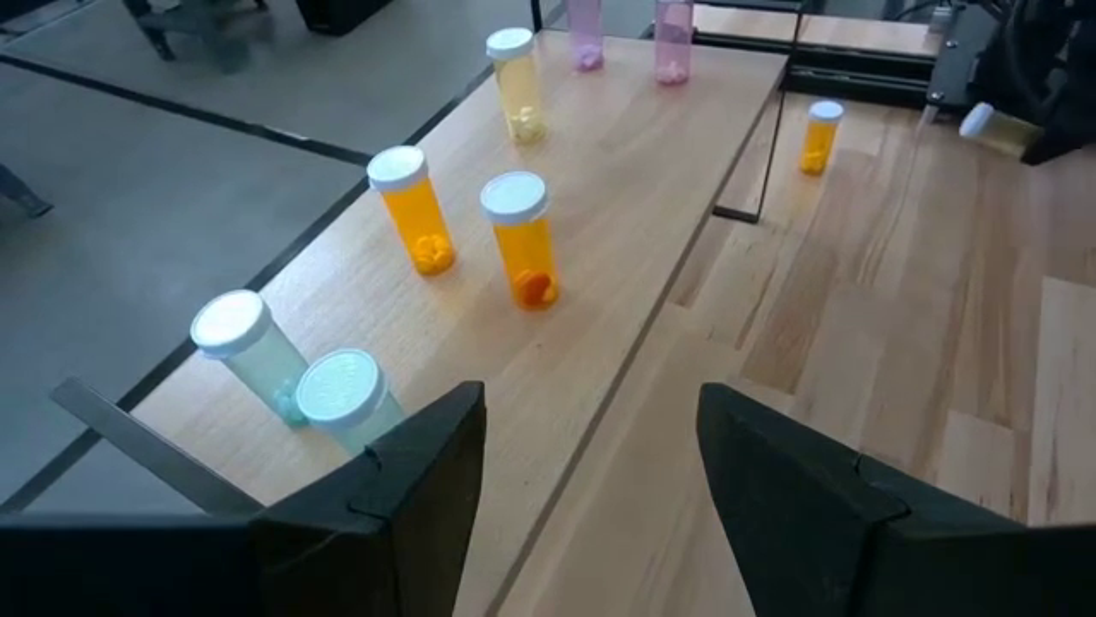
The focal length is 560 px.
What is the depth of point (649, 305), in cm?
24.9
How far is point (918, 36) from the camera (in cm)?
61.8
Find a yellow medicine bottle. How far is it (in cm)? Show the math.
Position in the image: (824, 117)
Edge pixels: (807, 171), (829, 101)
Size in pixels = √((829 - 807)² + (171 - 101)²) = 73 px
Actual size ≈ 6.1 cm
Distance from the camera = focal length × actual size / size in pixels = 560 × 6.1 / 73 = 46.8 cm
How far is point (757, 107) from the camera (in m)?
0.34
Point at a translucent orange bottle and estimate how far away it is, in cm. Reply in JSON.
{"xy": [398, 172], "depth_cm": 24.1}
